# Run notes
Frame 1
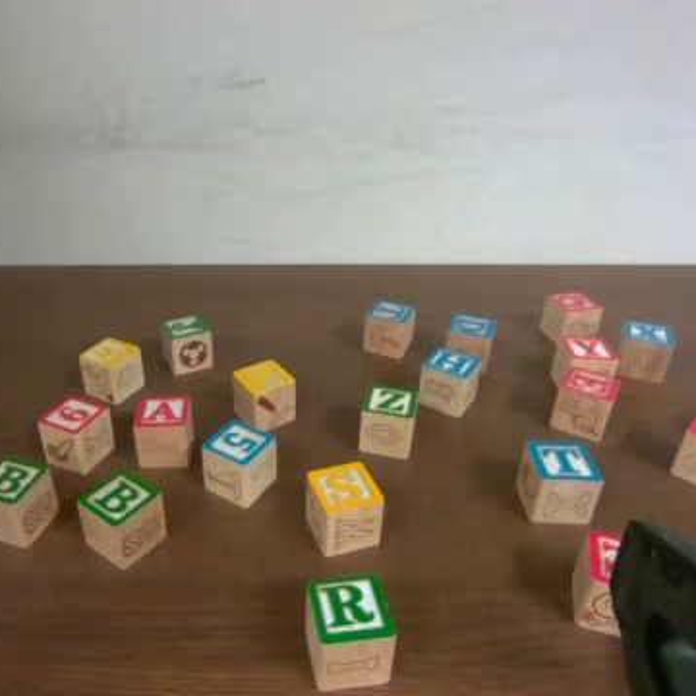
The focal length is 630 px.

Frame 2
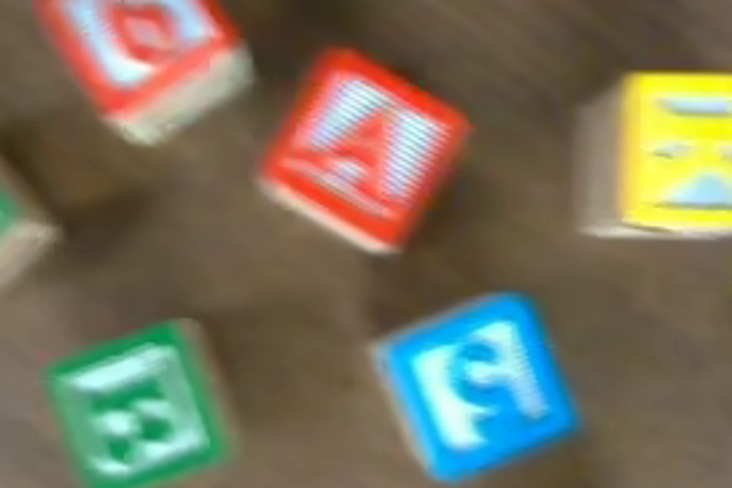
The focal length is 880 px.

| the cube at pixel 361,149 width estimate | 1.3 inches |
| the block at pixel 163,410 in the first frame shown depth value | 14.3 inches |
